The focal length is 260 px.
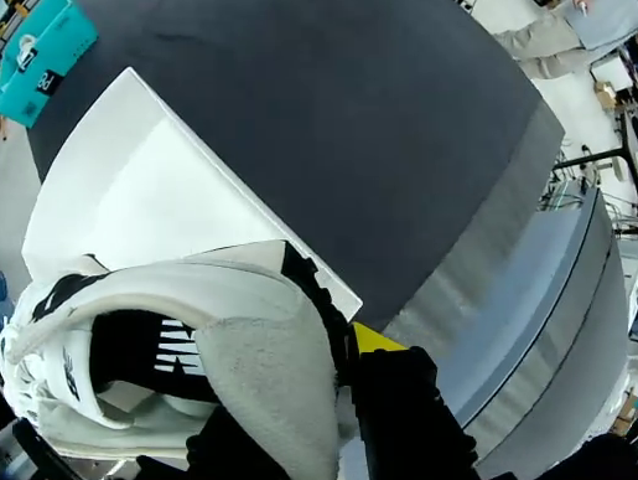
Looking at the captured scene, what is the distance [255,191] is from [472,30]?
23.97 inches

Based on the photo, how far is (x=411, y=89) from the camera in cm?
37.1

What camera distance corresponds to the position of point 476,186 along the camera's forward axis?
0.39 metres

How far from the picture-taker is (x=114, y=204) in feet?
1.08

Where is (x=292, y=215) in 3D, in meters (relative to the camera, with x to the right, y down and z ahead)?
(-0.036, -0.034, 0.361)

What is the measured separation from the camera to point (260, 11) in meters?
0.34

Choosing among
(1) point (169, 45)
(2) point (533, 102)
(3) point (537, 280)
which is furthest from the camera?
(3) point (537, 280)

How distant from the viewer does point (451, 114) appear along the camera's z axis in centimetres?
38.0

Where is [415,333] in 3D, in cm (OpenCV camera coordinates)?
(15.5, 15.3, 38.8)

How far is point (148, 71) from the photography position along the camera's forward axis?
1.068 feet

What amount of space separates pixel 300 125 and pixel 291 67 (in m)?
0.11

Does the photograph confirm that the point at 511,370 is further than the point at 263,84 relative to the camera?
Yes

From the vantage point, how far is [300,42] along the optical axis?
35.0cm

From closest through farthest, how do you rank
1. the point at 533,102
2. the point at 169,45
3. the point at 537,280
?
the point at 169,45 < the point at 533,102 < the point at 537,280

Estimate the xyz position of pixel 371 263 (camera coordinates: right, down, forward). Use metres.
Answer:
(0.075, 0.035, 0.375)

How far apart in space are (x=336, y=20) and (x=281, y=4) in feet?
0.37

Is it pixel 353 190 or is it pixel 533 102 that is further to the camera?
pixel 533 102

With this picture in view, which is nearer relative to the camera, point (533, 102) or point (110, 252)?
point (110, 252)

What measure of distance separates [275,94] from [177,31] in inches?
10.73

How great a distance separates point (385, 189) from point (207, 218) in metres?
0.26

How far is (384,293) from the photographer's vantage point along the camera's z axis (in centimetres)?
37.8

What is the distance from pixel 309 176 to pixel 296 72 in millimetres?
176

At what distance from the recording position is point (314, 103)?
0.36m
